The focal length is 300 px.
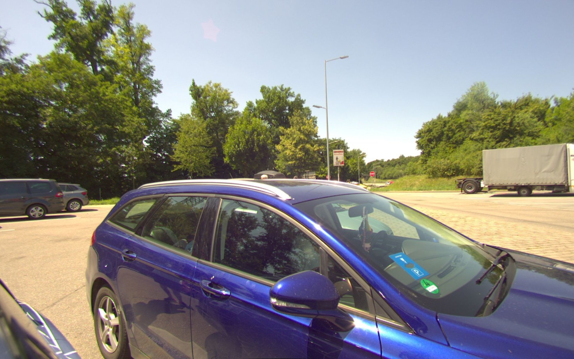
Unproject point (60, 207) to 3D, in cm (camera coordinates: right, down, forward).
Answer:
(-1005, 125, 1349)

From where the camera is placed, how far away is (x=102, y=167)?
28.7 m

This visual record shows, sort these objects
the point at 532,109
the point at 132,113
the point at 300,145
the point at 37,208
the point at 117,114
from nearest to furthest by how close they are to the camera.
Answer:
the point at 37,208, the point at 300,145, the point at 117,114, the point at 132,113, the point at 532,109

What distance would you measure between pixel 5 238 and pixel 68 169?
21.7m

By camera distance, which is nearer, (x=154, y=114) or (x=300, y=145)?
(x=300, y=145)

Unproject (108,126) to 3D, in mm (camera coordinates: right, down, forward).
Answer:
(-16488, -4769, 28263)

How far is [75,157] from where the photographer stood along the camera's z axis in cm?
2428

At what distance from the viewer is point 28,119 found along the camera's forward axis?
25980 mm

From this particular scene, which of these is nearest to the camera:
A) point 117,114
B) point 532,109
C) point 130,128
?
point 130,128

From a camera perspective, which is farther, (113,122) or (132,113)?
(132,113)

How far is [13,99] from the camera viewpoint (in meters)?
21.0

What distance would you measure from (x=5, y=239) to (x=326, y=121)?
23.3m

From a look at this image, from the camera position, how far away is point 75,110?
25853 mm

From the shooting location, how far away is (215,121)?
46919 mm

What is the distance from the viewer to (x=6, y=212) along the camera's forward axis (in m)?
12.0

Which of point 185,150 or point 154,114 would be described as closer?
point 185,150

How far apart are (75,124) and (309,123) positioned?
783 inches

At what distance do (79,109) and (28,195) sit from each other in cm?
2033

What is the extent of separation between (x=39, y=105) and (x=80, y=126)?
5135 millimetres

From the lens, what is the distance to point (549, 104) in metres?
38.4

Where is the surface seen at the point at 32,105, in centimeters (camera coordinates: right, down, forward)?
(-1852, -524, 2209)

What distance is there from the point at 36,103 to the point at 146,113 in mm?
11335

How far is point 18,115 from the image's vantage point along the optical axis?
25.4 m
